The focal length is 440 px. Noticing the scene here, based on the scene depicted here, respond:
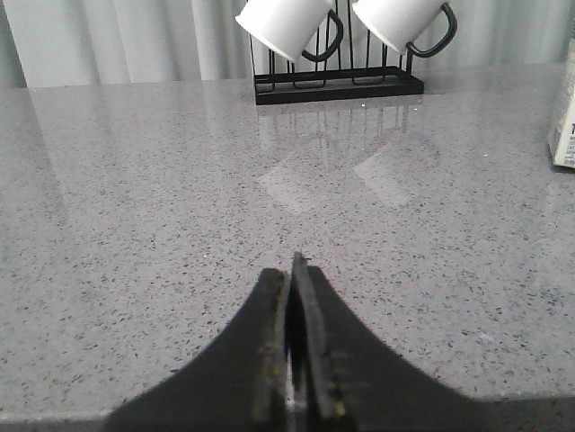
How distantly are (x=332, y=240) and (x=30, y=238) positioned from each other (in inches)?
7.99

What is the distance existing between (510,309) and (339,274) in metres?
0.086

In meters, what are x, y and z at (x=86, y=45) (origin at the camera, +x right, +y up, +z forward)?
(-0.330, 0.246, 0.727)

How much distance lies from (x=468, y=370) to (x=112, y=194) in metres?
0.285

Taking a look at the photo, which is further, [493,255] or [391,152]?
[391,152]

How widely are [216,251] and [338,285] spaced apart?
0.265 ft

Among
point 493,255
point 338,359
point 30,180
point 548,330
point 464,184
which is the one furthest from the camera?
point 30,180

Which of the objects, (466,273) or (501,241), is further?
(501,241)

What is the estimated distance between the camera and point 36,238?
300 millimetres

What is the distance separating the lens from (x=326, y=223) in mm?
297

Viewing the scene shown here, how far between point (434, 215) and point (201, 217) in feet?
0.530

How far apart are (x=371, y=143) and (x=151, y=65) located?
1.523ft

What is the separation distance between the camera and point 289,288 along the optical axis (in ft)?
0.383

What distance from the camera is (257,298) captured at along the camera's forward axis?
0.100 metres

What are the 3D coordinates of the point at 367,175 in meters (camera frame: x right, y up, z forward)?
(0.066, 0.017, 0.365)

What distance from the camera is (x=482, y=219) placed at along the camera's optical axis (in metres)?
0.293

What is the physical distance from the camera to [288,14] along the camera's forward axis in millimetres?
503

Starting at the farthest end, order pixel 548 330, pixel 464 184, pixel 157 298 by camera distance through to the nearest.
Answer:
pixel 464 184, pixel 157 298, pixel 548 330

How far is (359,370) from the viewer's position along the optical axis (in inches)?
2.73

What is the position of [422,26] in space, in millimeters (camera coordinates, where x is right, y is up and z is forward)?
(164, 206, 540)

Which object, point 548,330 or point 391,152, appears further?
point 391,152

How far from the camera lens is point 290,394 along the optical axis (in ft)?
0.528

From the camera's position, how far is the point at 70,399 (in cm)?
18.1
